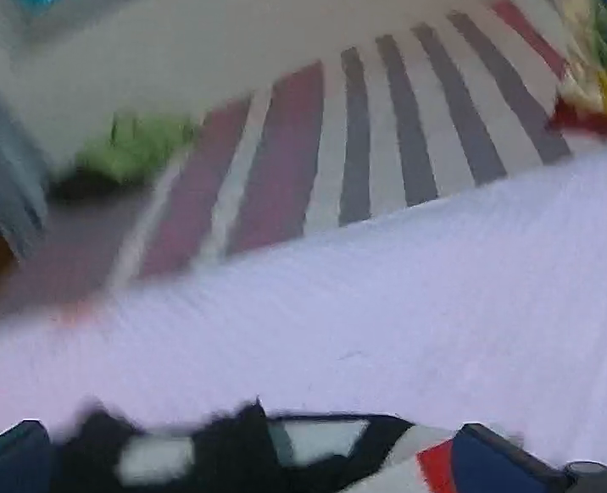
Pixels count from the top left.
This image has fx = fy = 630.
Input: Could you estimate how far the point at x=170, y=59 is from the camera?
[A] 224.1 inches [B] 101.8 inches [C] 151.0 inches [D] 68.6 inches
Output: D
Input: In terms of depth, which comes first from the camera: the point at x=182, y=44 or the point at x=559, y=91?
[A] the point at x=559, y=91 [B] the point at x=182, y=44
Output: A
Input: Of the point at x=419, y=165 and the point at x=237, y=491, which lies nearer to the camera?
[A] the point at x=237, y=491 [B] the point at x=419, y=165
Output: A
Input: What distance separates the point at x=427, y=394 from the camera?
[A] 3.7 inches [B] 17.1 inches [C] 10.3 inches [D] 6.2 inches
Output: C
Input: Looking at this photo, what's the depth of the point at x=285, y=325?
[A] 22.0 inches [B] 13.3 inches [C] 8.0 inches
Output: B
